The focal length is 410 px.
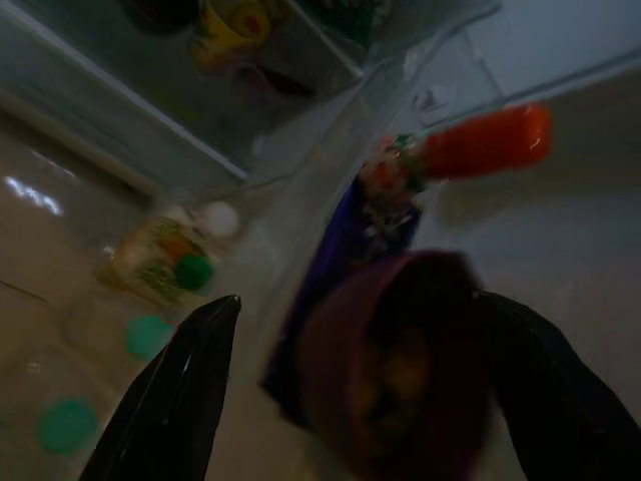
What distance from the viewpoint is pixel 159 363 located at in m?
0.078

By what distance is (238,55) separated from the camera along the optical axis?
565 millimetres

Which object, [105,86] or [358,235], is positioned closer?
[358,235]

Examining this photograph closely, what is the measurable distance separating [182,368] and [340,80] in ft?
1.785

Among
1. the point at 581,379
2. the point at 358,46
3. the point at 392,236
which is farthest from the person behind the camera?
the point at 358,46

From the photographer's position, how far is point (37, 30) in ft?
1.601

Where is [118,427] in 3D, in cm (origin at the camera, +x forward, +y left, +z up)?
(6.6, 3.3, -3.2)

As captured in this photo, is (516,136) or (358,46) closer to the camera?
(516,136)

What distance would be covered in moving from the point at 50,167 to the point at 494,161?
0.747 metres

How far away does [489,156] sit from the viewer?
202 millimetres

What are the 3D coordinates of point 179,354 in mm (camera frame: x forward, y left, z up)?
(79, 28, -24)

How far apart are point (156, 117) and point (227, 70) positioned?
123 mm

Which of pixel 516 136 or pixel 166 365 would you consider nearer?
pixel 166 365

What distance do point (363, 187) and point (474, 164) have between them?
74 mm

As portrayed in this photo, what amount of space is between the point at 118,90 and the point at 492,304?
581 millimetres

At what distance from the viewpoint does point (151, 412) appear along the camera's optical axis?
0.068m

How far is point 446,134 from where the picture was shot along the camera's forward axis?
22.1 cm

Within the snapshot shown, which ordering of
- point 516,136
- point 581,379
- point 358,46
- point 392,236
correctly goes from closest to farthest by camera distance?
point 581,379 < point 516,136 < point 392,236 < point 358,46

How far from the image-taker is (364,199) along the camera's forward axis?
26.4 cm

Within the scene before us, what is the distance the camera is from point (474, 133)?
204 mm

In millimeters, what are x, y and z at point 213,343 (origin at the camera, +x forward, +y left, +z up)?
(88, 23, -24)

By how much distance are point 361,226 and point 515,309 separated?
16.9cm

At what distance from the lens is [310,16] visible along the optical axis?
467 mm
